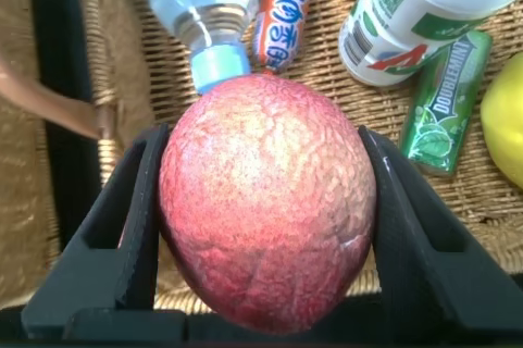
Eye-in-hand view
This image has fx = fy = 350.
Query: The red mottled fruit — how wide is it in reality?
A: 0.159 m
B: 0.064 m
C: 0.040 m
D: 0.101 m
Result: B
Query: distance from camera to the red mottled fruit?
A: 0.022 m
B: 0.011 m
C: 0.088 m
D: 0.045 m
Result: C
Query: Which is at a greater distance from the camera, the white bottle or the green gum pack?
A: the green gum pack
B: the white bottle
Result: A
